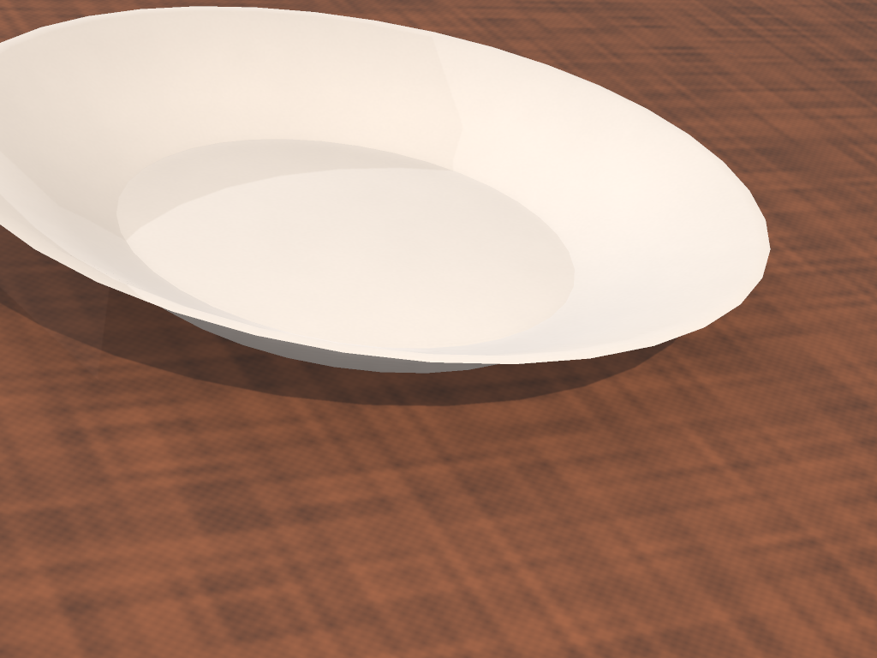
Query: How far away does the point at [467, 314] sit from the point where this was shot? No need to be exact. Say it as you would aloud.
Result: forty centimetres
Query: Depth to the plate at [365, 189], please. No need to be exact. Say it as you would aloud.
Result: forty-five centimetres
Query: Depth check: which is nearer the camera, the point at [119, 26] or the point at [227, 0]?
Result: the point at [119, 26]
Query: Looking from the camera, how much further away is the point at [409, 236] than the point at [856, 536]? No need to be exact. Say it as you would aloud.
Result: seven centimetres
